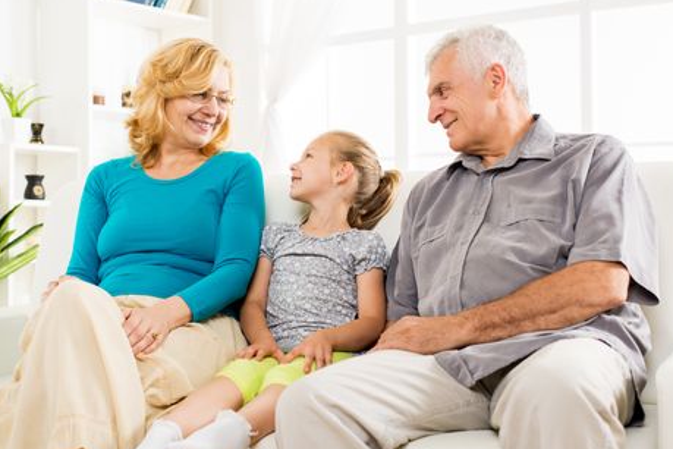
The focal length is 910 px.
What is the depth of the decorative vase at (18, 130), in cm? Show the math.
Edges: (3, 131), (30, 131)
Physical span ≈ 11.7 cm
Span in pixels = 30 - 3 = 27 px
Depth = focal length · physical span / span in pixels = 910 · 11.7 / 27 = 394.3 cm
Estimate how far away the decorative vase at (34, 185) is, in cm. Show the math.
Edges: (34, 174), (34, 200)
Physical span ≈ 11.2 cm
Span in pixels = 200 - 174 = 26 px
Depth = focal length · physical span / span in pixels = 910 · 11.2 / 26 = 392.0 cm
